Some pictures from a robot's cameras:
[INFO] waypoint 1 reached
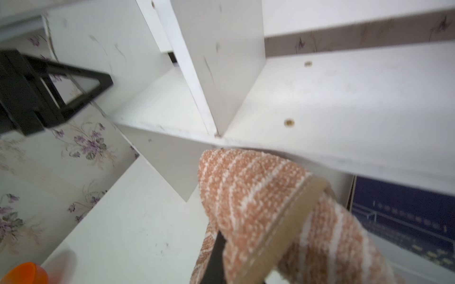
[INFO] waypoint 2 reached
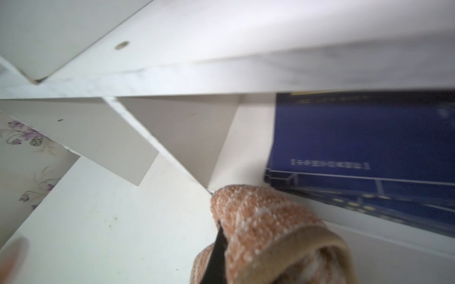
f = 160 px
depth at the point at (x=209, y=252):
0.094 metres
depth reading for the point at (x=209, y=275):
0.059 metres
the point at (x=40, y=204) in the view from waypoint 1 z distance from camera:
0.401 metres
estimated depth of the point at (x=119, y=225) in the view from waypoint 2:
0.317 metres
